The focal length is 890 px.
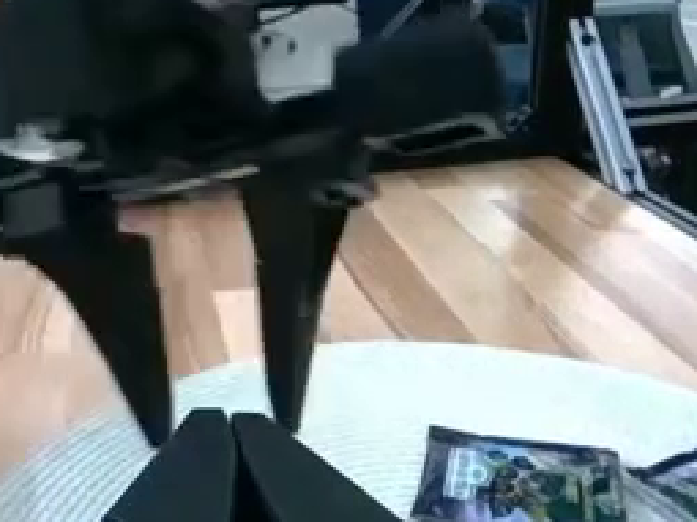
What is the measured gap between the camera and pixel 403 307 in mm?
529

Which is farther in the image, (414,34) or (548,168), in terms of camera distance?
(548,168)

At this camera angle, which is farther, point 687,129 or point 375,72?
point 687,129

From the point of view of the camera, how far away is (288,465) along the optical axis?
0.086 meters

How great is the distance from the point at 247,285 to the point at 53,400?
163mm

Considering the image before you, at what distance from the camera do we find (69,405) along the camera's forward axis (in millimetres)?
424

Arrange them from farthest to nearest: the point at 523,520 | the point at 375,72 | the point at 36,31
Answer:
the point at 523,520 > the point at 375,72 > the point at 36,31

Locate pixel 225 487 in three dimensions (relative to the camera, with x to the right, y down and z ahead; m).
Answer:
(-0.011, 0.021, 0.080)

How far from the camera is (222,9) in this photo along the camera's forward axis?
0.801 feet

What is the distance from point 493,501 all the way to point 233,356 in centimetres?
16.8

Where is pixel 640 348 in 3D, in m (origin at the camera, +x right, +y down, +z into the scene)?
(0.143, 0.045, 0.484)

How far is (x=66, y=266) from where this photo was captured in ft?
0.842

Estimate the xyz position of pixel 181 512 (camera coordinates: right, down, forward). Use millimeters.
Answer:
(-14, 21, 73)

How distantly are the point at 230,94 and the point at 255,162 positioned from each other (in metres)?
0.025

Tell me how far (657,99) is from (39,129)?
0.707m

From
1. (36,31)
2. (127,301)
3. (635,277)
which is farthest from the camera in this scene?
(635,277)

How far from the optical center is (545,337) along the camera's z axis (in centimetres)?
49.6

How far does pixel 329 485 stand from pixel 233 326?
42.8 cm

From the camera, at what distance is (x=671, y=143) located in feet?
2.609

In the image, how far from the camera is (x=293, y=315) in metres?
0.254

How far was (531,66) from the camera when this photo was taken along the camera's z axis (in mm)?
791

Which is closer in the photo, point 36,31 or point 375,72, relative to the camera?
point 36,31

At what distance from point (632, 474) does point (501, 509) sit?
0.202 feet
